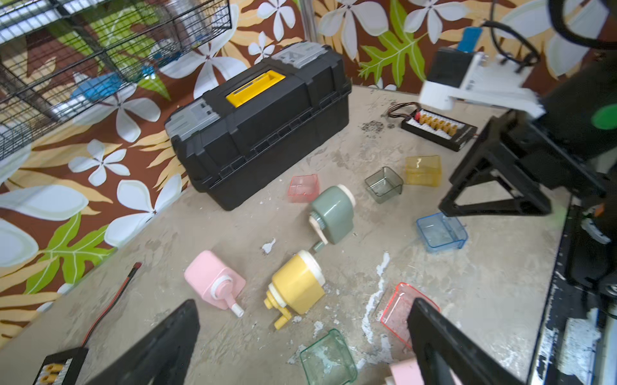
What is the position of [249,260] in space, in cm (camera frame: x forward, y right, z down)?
(41.9, -11.0, 13.1)

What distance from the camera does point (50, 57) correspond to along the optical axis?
37.8cm

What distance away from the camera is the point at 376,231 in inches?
15.41

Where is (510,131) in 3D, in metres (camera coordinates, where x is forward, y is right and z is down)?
(0.163, 0.154, -0.041)

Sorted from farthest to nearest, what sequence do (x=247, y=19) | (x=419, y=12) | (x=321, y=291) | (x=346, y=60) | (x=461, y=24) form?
(x=346, y=60) → (x=247, y=19) → (x=419, y=12) → (x=461, y=24) → (x=321, y=291)

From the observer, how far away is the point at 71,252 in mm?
498

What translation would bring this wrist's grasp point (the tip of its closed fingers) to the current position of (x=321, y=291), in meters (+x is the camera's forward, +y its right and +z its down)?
(0.238, 0.024, 0.098)

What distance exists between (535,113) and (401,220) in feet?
0.829

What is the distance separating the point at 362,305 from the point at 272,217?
0.786 feet

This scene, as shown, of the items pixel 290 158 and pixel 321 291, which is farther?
pixel 290 158

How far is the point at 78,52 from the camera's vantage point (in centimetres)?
39.8

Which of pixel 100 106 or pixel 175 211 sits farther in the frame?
pixel 175 211

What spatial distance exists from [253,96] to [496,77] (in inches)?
14.82

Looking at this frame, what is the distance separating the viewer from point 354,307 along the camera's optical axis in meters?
0.327

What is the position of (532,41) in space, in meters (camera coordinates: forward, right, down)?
(0.440, 0.462, -0.282)

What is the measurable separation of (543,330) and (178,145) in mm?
591

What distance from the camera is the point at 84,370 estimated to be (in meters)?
0.370

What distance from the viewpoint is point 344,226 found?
374mm

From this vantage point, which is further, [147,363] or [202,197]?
[202,197]

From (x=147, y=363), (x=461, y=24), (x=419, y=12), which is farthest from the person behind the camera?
(x=419, y=12)

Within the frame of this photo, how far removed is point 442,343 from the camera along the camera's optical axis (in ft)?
0.233

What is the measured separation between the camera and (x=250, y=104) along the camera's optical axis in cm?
41.9

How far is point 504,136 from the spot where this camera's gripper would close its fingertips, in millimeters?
198

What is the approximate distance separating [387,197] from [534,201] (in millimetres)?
263

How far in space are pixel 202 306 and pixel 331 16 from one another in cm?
82.6

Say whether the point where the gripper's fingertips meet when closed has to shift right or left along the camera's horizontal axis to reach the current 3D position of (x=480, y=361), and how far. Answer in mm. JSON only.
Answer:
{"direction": "right", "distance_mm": 46}

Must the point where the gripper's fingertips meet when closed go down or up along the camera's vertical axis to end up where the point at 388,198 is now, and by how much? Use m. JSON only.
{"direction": "up", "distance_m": 0.034}
